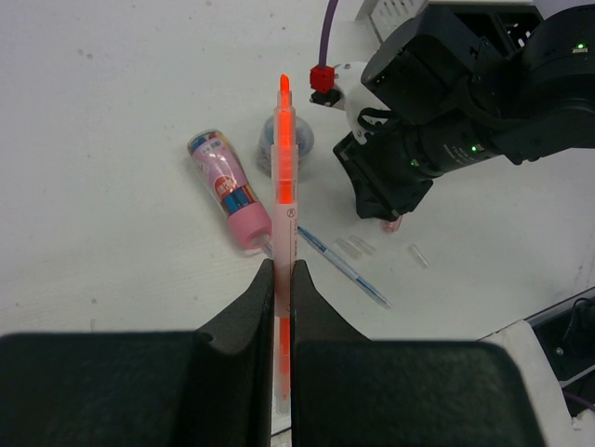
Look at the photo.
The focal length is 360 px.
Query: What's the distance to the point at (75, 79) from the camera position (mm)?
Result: Approx. 408 millimetres
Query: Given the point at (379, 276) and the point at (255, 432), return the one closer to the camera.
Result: The point at (255, 432)
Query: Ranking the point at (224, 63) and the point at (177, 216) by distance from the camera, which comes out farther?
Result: The point at (224, 63)
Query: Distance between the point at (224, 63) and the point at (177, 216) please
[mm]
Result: Approx. 221 millimetres
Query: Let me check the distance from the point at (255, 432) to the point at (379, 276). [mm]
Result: Approx. 380 millimetres
